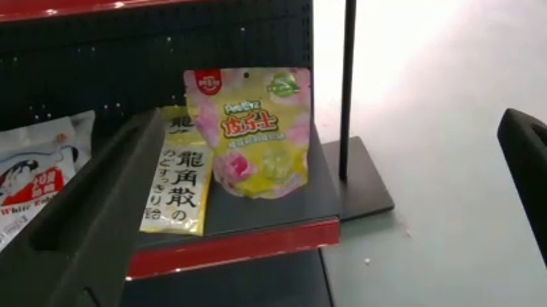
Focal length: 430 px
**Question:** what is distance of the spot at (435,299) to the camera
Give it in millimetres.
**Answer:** Approximately 1077 millimetres.

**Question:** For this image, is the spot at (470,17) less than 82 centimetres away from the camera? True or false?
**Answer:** false

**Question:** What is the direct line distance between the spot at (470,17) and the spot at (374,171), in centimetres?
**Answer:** They're about 101.3 centimetres apart.

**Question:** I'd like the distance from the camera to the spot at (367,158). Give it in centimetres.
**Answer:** It's about 130.1 centimetres away.

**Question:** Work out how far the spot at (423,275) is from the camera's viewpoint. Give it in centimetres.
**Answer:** Approximately 111.7 centimetres.

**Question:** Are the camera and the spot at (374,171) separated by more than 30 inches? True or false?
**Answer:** true

